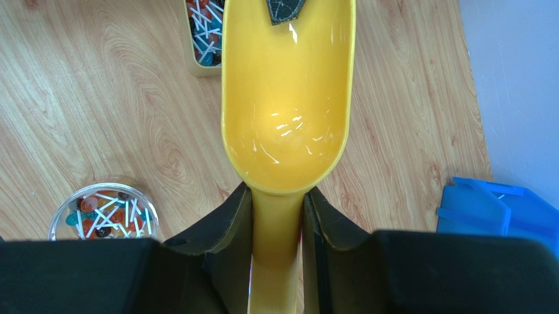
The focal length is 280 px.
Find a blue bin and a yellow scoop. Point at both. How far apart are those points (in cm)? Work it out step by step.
Blue bin: pixel (488, 208), depth ≈ 42.3 cm
Yellow scoop: pixel (288, 59), depth ≈ 12.3 cm
Gap in the image plane ≈ 34.0 cm
Depth gap = 42.3 - 12.3 = 30.0 cm
Distance = √(gap in the image plane² + depth gap²) = √(34.0² + 30.0²) = 45.3 cm
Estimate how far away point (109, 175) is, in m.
0.291
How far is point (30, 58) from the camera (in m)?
0.259
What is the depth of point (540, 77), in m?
0.436
